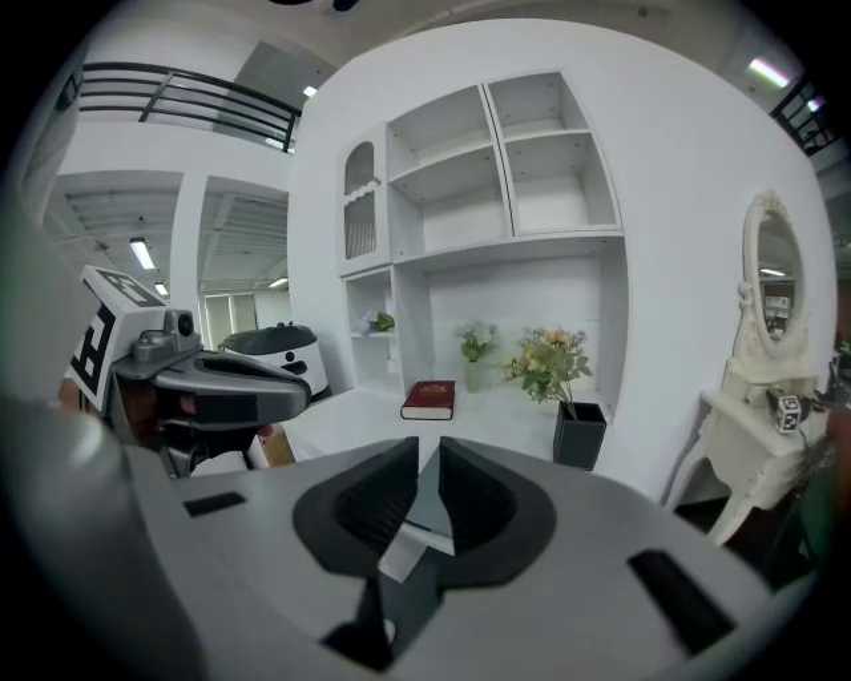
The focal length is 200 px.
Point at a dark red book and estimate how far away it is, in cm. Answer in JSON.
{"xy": [430, 401], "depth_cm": 63.1}
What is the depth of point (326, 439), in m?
0.51
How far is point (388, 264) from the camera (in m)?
0.68
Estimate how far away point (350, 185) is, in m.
0.72
